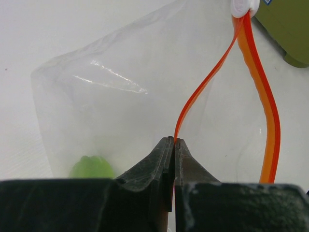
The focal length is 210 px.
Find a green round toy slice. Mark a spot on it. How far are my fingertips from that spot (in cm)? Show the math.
Where the fingertips would meet: pixel (174, 141), depth ≈ 14.9 cm
Green round toy slice: pixel (92, 167), depth ≈ 30.9 cm
Forward = object depth − fingertip depth = 30.9 − 14.9 = 16.0 cm
Right of the fingertips ≈ -12.7 cm
Down from the fingertips ≈ 5.5 cm
Distance = √(forward² + right² + down²) = √(16.0² + (-12.7)² + 5.5²) = 21.2 cm
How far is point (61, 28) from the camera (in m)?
0.378
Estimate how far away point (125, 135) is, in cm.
34.2
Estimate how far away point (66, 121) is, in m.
0.329
